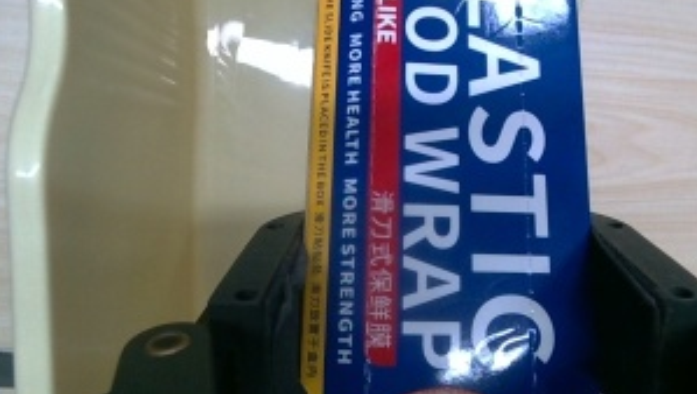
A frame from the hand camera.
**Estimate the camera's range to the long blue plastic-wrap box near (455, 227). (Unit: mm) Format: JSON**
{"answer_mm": 90}

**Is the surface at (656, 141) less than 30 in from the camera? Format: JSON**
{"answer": true}

